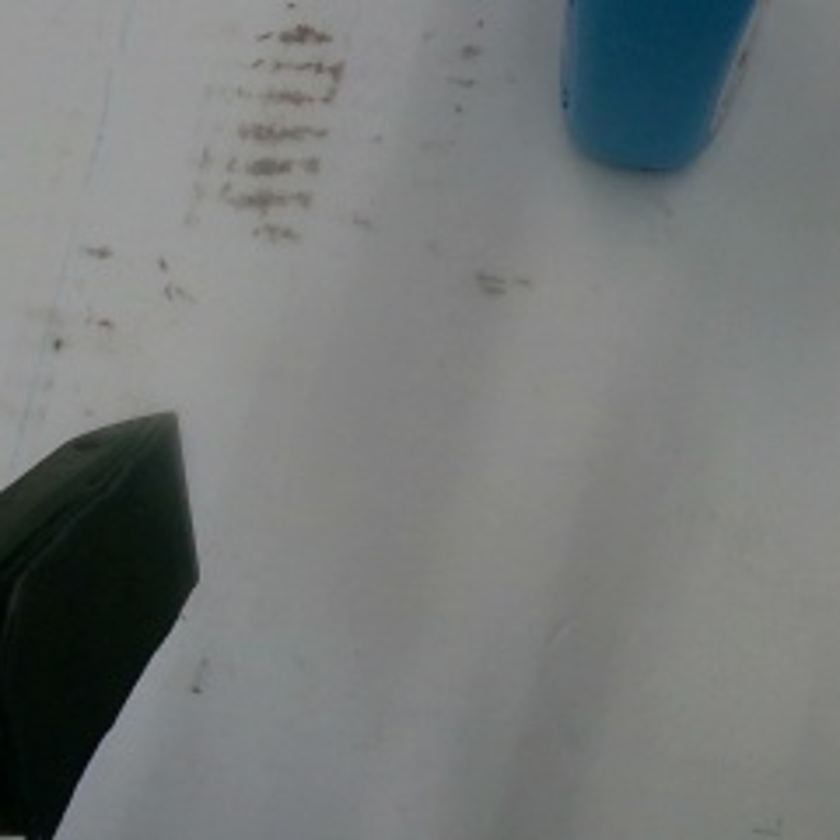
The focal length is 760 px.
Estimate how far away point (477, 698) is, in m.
0.209
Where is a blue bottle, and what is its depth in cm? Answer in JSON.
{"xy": [656, 50], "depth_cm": 16.9}
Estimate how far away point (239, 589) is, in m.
0.221
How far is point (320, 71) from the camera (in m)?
0.240
